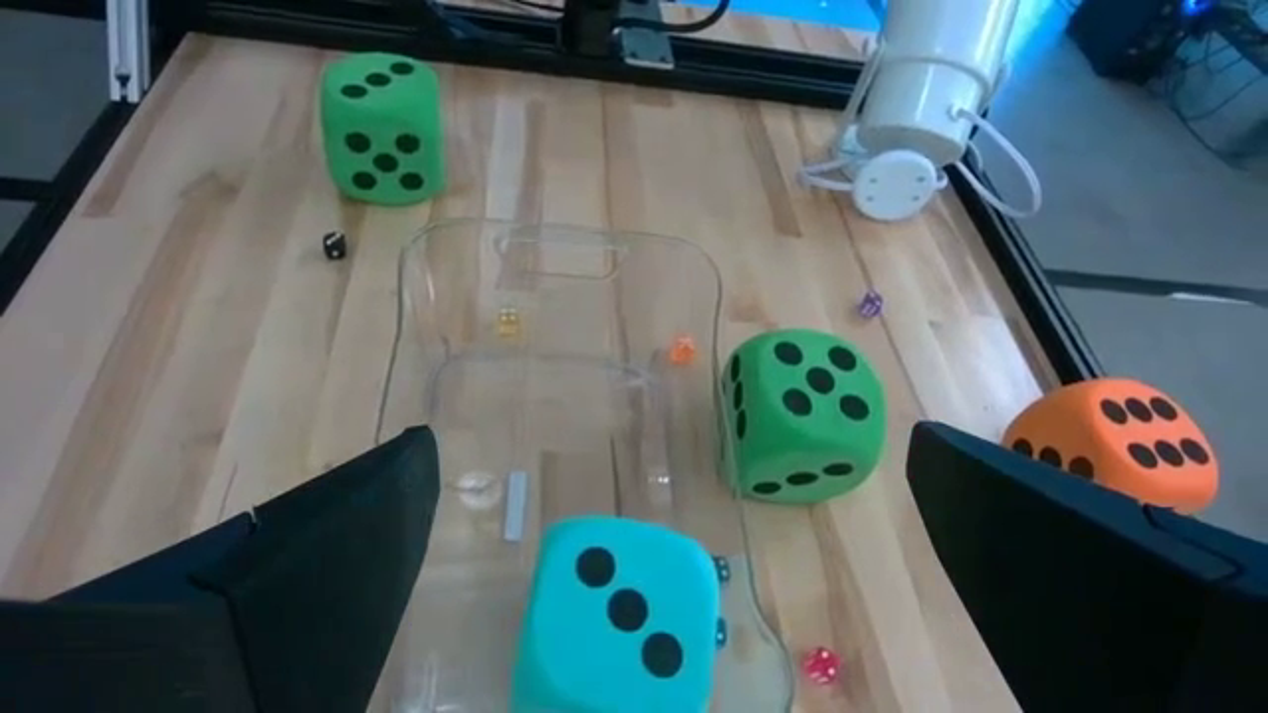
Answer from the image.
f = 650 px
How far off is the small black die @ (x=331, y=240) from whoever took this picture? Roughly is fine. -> 0.44 m.
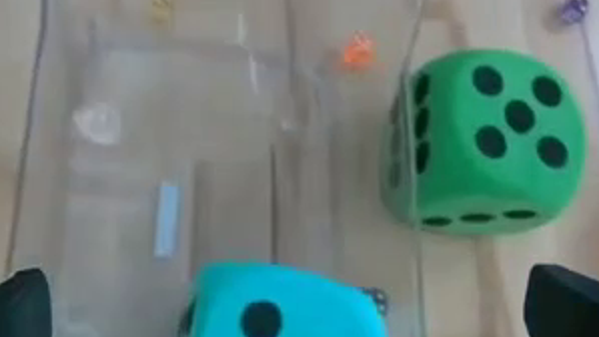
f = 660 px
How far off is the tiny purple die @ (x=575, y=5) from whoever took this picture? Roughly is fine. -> 0.44 m.
